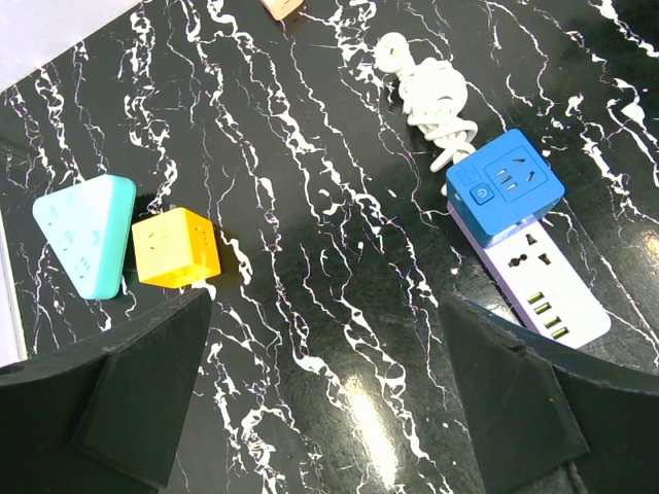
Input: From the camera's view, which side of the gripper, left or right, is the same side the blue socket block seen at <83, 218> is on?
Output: Left.
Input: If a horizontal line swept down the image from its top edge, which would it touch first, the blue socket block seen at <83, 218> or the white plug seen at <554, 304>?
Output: The blue socket block.
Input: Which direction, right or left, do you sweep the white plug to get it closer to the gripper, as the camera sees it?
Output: Left.
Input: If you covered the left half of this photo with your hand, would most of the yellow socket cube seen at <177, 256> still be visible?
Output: No.
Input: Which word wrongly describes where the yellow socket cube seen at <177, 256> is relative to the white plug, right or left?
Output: Right.
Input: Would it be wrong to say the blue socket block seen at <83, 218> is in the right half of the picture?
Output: Yes.
